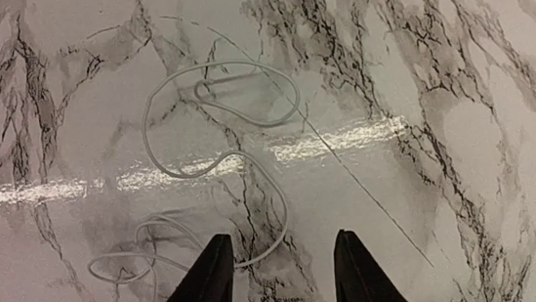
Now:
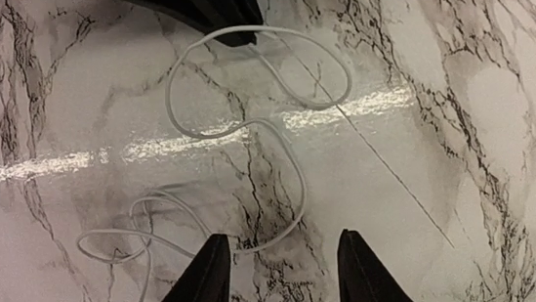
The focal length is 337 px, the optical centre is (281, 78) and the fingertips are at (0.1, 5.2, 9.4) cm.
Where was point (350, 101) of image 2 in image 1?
[335, 136]
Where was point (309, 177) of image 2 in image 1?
[299, 204]
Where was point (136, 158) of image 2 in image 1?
[142, 186]
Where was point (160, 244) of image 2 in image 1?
[164, 264]
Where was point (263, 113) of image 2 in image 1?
[256, 147]
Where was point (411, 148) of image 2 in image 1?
[390, 177]
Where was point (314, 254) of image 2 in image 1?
[304, 273]
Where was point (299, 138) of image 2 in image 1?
[289, 169]
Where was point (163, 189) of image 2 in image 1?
[166, 214]
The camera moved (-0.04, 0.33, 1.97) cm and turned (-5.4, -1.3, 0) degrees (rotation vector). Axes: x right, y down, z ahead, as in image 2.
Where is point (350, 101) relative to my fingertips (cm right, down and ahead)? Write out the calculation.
Match in image 1: (335, 136)
Lens distortion: small
With the camera's turn undone = (335, 136) rotated by (5.4, 1.3, 0) degrees = (342, 104)
Disparity in x = 342 - 350 = -8 px, too small to triangulate
Estimated depth ≈ 15.6 cm
Right of the camera = (x - centre x) × depth / focal length = (350 - 281) × 15.6 / 337 = 3.2 cm
Down from the camera = (y - centre y) × depth / focal length = (101 - 78) × 15.6 / 337 = 1.1 cm
From the fingertips = (right, down, depth) - fingertips = (3.2, 1.1, 15.6) - (0.1, 5.2, 9.4) = (3.1, -4.1, 6.2) cm
Between the fingers? no
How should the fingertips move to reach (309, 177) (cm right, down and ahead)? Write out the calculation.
Match in image 1: (299, 204)
Lens distortion: small
With the camera's turn undone = (299, 204) rotated by (5.4, 1.3, 0) degrees = (306, 169)
Disparity in y = 169 - 177 = -8 px, too small to triangulate
Estimated depth ≈ 14.9 cm
Right of the camera = (x - centre x) × depth / focal length = (309 - 281) × 14.9 / 337 = 1.2 cm
Down from the camera = (y - centre y) × depth / focal length = (177 - 78) × 14.9 / 337 = 4.4 cm
From the fingertips = (right, down, depth) - fingertips = (1.2, 4.4, 14.9) - (0.1, 5.2, 9.4) = (1.1, -0.8, 5.5) cm
Between the fingers? no
